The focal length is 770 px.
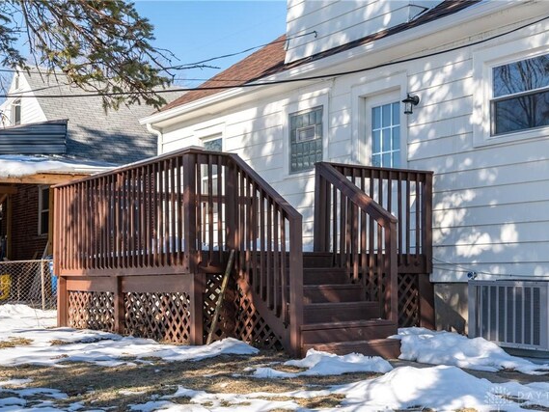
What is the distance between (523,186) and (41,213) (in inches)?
578

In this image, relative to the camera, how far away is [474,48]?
918cm

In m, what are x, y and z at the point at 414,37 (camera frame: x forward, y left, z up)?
(9.48, -1.72, 2.08)

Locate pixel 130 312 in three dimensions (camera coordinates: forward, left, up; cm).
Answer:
(942, 175, -129)

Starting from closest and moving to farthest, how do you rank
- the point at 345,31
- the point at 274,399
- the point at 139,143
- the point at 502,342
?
the point at 274,399 < the point at 502,342 < the point at 345,31 < the point at 139,143

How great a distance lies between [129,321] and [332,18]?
550 centimetres

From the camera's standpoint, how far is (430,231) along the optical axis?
952 centimetres

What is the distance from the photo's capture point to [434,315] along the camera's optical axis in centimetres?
949

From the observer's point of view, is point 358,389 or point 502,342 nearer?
point 358,389

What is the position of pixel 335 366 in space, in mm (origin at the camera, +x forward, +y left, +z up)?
(6401, -505, -1330)

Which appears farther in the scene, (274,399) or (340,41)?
(340,41)

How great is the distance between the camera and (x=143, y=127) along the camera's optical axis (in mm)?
23168

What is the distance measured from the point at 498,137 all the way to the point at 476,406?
15.5 feet

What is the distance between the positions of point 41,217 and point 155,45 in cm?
1311

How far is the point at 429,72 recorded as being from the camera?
9.80m

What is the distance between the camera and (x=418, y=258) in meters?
9.42

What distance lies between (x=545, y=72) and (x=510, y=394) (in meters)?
4.41

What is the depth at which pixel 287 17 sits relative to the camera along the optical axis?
12.8 metres

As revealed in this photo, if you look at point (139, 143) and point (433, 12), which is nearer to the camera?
point (433, 12)

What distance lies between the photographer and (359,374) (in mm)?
6185

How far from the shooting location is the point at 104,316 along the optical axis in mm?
9938

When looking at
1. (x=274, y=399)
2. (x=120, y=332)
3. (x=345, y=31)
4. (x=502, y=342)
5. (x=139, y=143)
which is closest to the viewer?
(x=274, y=399)

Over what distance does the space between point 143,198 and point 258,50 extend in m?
7.23
